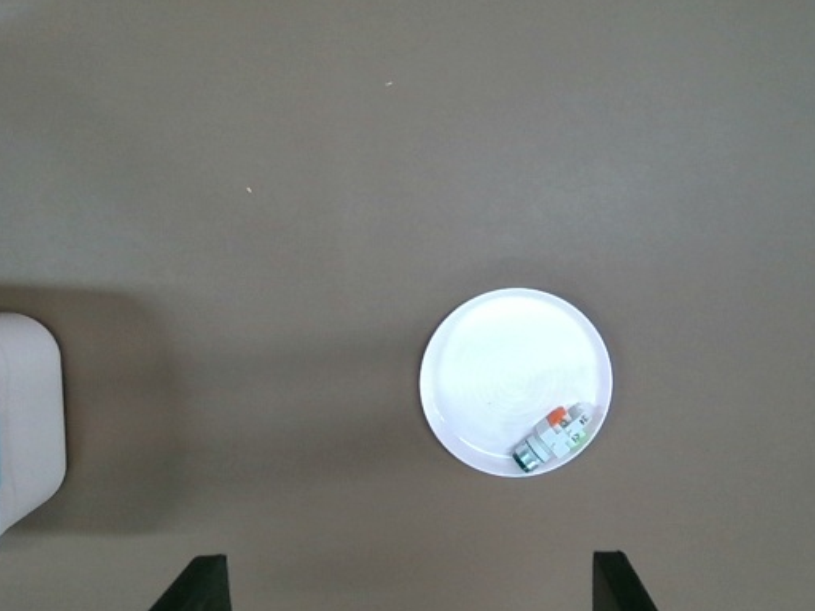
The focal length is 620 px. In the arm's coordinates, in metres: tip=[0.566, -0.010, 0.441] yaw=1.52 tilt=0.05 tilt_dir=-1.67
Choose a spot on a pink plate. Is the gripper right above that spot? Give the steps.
Pink plate: pixel (489, 369)
Spot straight below the gripper: (458, 349)
Error right in the image ≈ 0.030 m
Error up in the image ≈ -0.021 m
Image right, in the arm's axes = (cos(yaw), sin(yaw)) = (cos(1.52), sin(1.52)) = (0.051, 0.999)
Image up, in the arm's axes = (-sin(yaw), cos(yaw)) = (-0.999, 0.051)
Move = error right × image right + error up × image up = 0.030 × (0.051, 0.999) + (-0.021) × (-0.999, 0.051) = (0.023, 0.029) m
Target = tip + move = (0.566, -0.010) + (0.023, 0.029) = (0.589, 0.019) m
Distance to move = √(0.023² + 0.029²) = 0.037 m
Lined up (within 0.02 m)? 0.037 ≥ 0.02, so no
